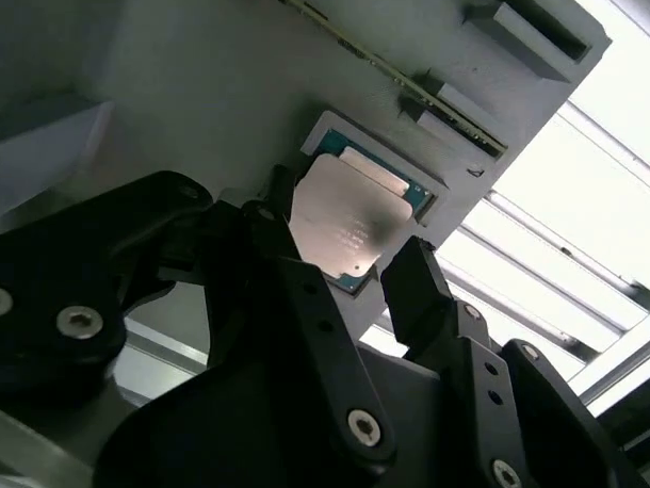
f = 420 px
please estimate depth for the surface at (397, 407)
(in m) 0.08
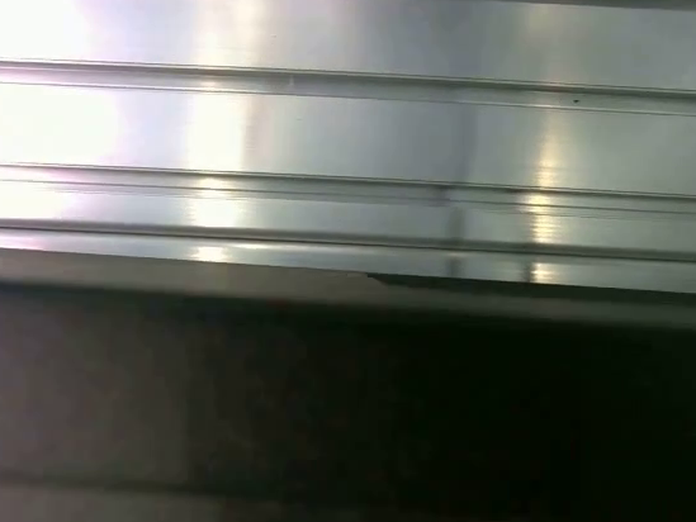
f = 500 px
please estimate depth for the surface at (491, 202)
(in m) 0.21
